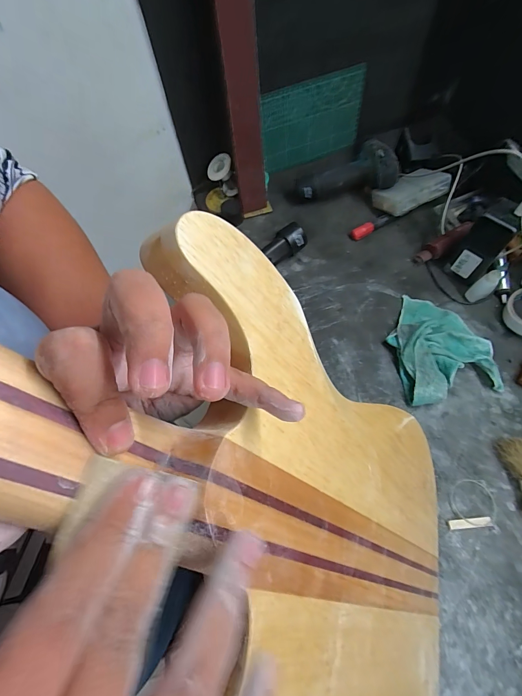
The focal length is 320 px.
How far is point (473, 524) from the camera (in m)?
0.404
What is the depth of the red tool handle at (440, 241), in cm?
54.9
